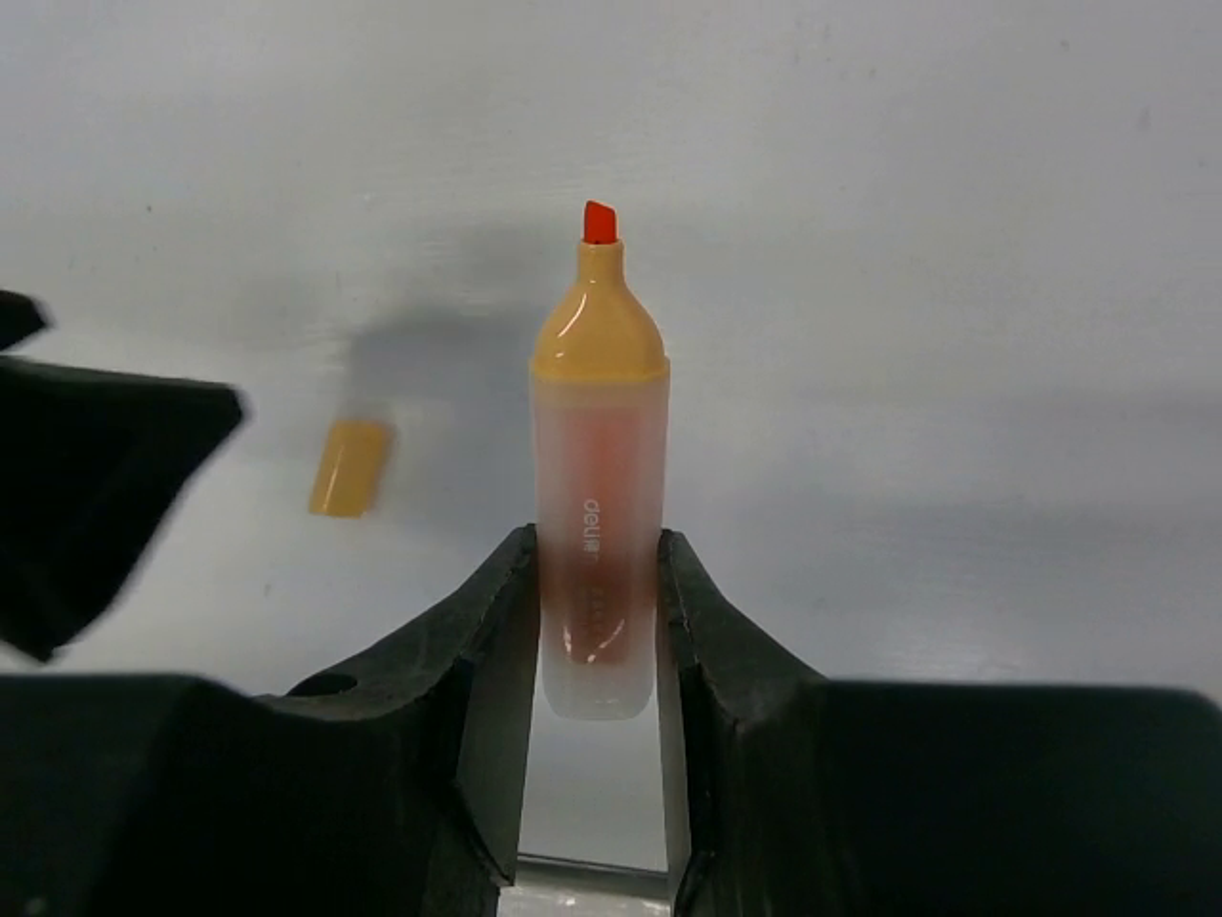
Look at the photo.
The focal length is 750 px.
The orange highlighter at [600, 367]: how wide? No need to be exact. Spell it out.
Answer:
Two centimetres
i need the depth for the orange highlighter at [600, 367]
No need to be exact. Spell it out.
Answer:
Twelve centimetres
